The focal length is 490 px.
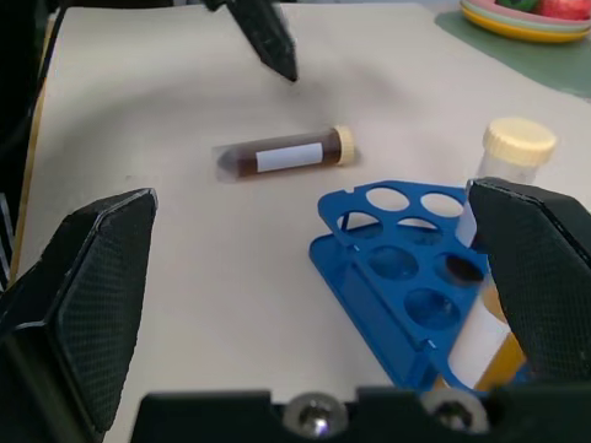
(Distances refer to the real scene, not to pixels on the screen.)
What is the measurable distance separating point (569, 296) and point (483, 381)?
15.8cm

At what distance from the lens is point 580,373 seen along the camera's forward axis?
71 millimetres

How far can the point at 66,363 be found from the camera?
0.063 metres

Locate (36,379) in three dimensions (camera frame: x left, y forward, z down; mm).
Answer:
(33, 61, 20)

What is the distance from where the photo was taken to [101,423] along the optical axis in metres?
0.072

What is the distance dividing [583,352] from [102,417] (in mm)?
70

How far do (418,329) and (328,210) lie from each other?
0.335 ft

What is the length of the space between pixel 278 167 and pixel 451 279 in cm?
18.3

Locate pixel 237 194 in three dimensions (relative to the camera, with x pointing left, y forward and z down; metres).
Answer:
(0.045, 0.381, -0.022)

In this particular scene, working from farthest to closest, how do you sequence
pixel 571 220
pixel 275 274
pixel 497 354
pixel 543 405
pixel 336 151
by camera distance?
pixel 336 151, pixel 275 274, pixel 497 354, pixel 571 220, pixel 543 405

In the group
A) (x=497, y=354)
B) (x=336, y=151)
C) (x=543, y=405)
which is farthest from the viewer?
(x=336, y=151)

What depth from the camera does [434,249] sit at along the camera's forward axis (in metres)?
0.296

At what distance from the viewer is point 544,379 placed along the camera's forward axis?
7.9 centimetres

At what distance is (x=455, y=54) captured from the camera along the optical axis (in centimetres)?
67.8

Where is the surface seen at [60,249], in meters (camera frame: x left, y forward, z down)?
(0.035, 0.070, 0.004)

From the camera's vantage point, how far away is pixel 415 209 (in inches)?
13.19

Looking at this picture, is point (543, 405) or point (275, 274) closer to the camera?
point (543, 405)

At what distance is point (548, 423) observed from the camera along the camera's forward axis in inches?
1.90

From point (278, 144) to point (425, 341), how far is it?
0.750 ft

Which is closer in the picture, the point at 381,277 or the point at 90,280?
the point at 90,280

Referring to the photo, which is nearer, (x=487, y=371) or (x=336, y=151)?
(x=487, y=371)

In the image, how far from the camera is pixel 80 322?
6.6 centimetres

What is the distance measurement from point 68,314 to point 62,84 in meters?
0.544
